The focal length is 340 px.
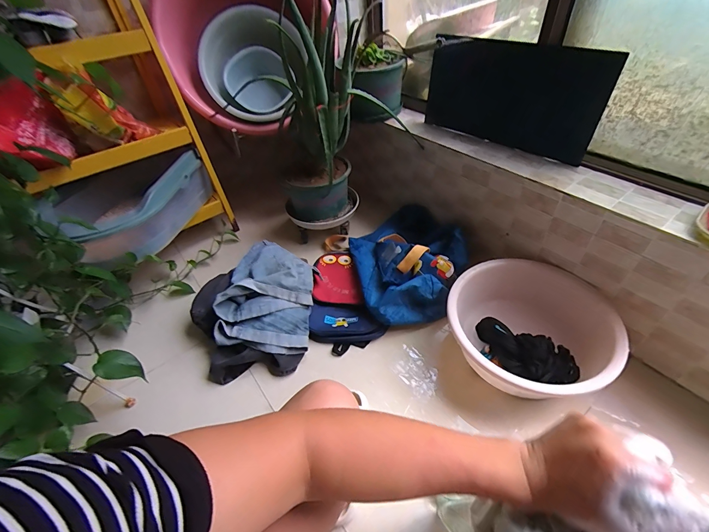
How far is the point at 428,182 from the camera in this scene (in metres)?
1.161

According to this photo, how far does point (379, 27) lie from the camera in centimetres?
121.6

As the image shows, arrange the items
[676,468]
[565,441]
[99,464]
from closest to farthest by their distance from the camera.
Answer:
[99,464] → [565,441] → [676,468]

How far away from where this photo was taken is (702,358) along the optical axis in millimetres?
733

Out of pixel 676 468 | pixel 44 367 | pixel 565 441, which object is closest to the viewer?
pixel 565 441

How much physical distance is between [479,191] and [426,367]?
0.545 metres

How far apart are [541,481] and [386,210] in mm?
1133

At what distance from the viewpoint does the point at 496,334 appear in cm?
86.1

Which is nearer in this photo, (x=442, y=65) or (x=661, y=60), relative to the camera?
(x=661, y=60)

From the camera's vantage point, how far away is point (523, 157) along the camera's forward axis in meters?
0.914

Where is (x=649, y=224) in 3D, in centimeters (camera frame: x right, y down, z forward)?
(62.0, -8.7, 70.5)

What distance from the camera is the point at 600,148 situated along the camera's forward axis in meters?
0.862

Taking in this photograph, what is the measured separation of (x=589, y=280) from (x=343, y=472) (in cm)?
84.4

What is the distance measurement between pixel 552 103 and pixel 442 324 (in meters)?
0.664

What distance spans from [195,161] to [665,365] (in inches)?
58.20

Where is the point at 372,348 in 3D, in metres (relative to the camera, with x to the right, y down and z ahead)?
(0.051, 0.231, 0.942)

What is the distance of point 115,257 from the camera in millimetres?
944

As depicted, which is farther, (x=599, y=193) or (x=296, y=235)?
(x=296, y=235)

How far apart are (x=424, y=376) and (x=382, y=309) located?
205 millimetres

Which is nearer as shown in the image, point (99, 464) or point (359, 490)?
point (99, 464)

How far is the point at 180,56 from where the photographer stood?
1.177 meters

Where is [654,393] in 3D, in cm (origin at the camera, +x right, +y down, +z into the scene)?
(74.6, 31.6, 83.3)

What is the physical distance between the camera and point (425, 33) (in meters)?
1.140
